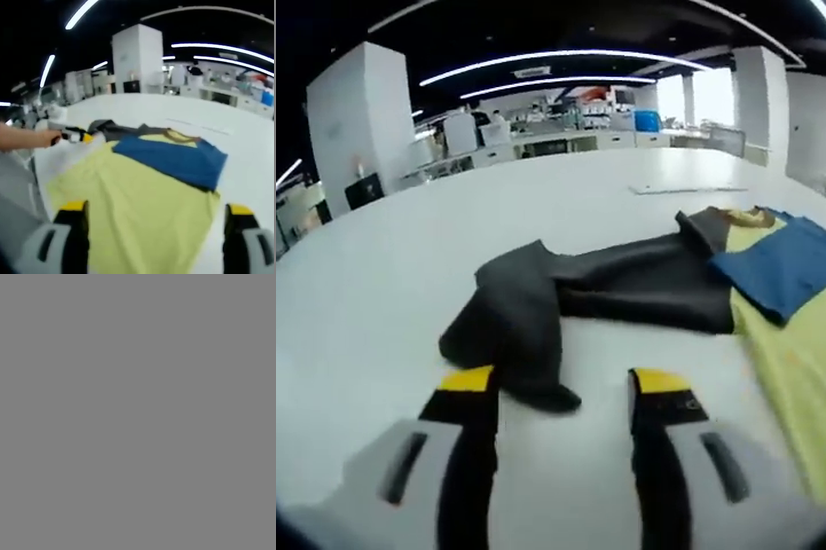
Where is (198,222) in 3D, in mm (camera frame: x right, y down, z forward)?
(95, 138, 137)

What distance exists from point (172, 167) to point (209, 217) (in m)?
0.144

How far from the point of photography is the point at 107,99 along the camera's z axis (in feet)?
4.409

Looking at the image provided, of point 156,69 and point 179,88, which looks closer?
point 179,88

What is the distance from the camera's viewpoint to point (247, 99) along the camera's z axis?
139.9cm

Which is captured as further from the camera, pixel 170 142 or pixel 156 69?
pixel 156 69

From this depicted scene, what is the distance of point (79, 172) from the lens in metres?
0.291

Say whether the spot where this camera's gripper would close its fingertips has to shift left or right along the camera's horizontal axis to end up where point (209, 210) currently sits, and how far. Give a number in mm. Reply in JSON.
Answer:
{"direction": "right", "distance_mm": 92}

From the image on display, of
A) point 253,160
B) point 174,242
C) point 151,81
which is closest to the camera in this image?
point 174,242

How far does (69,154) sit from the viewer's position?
376 mm

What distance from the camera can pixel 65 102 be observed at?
4.931 meters

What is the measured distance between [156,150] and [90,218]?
0.781 ft

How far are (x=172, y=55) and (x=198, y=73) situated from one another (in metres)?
2.698

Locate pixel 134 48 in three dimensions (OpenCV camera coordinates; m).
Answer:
(-0.156, -2.191, 2.369)

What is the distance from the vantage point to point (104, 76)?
210.45 inches

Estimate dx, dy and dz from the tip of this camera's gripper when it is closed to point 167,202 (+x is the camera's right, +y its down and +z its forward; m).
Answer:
(0.023, 0.051, 0.068)

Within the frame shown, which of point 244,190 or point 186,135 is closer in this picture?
point 244,190

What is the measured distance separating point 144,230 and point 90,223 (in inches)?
3.91

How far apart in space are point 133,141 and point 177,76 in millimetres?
2380

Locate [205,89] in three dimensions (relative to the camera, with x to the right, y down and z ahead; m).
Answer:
(1.360, -1.022, 2.032)

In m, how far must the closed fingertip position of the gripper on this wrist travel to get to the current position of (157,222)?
0.079

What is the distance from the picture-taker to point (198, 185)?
20.4 centimetres

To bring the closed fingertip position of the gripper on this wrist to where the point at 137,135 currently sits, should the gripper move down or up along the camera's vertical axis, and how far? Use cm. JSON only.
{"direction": "up", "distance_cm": 7.3}

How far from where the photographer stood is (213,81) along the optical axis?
13.492ft

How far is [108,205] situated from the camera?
0.196 meters

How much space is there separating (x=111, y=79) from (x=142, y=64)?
143.7 cm

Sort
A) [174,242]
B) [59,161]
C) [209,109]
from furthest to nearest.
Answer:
[209,109] → [59,161] → [174,242]
